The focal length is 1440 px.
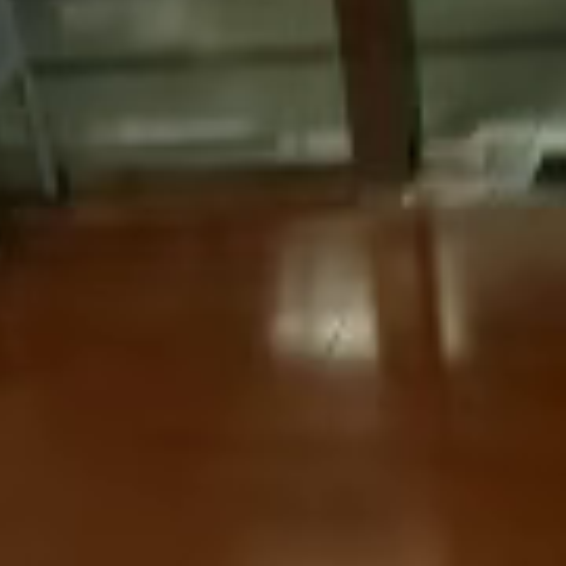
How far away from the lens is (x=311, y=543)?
1.08 m

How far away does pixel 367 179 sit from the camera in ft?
5.04

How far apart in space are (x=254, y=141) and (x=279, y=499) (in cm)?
53.1

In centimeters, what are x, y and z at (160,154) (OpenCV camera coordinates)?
(-13.3, -13.9, 158.9)

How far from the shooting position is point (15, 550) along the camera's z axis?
112.2 cm

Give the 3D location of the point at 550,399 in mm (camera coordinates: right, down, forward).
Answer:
(213, 95, 1197)

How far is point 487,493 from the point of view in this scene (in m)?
1.11

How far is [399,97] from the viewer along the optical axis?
4.873 ft

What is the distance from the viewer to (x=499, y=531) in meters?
1.07

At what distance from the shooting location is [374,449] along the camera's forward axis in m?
1.17

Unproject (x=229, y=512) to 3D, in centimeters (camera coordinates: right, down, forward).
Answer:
(-4.0, 18.0, 112.9)

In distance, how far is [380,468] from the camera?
1.15 metres

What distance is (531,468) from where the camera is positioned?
1.12m

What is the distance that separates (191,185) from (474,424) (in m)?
0.52
